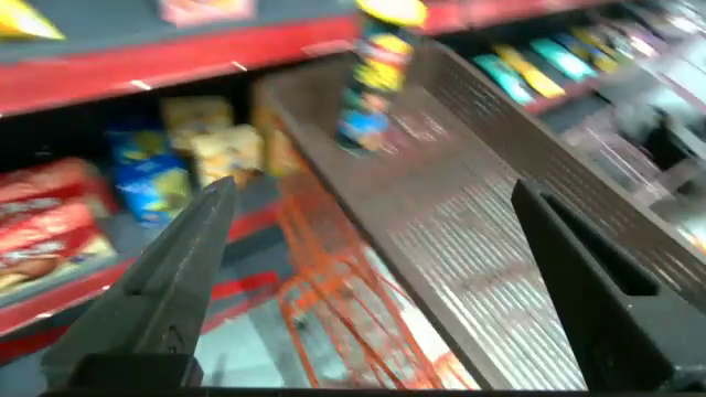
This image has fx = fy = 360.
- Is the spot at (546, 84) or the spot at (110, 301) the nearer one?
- The spot at (110, 301)
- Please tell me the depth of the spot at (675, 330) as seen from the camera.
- 6.8 cm
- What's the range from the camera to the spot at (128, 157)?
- 62.4 cm
